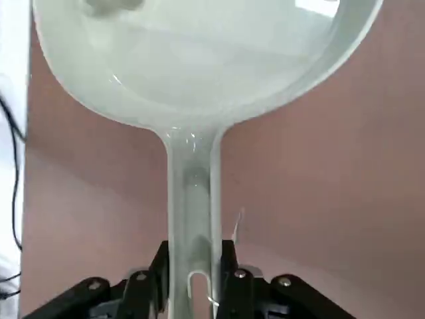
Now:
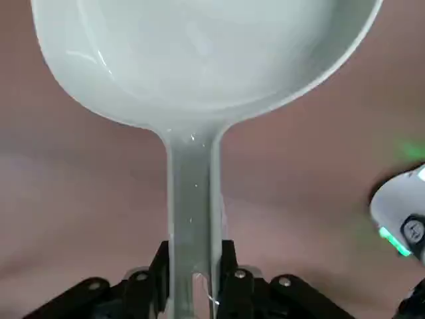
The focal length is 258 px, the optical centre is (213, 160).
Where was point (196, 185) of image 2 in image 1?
moved
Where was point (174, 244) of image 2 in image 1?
on the gripper
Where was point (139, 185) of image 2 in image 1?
[254, 256]
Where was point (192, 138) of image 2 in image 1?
moved
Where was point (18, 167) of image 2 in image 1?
[106, 213]
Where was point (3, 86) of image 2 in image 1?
hidden
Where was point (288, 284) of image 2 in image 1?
on the gripper
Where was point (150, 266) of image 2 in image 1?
on the gripper
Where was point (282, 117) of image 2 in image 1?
out of view
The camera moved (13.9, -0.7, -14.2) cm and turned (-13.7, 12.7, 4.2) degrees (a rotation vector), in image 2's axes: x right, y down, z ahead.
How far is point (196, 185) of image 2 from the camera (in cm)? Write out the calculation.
Match in image 1: it moved, so can't triangulate
Estimated depth ≈ 14.9 cm
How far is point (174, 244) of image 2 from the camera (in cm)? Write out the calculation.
Match in image 1: it moves with the camera, so can't triangulate
Estimated depth ≈ 14.0 cm
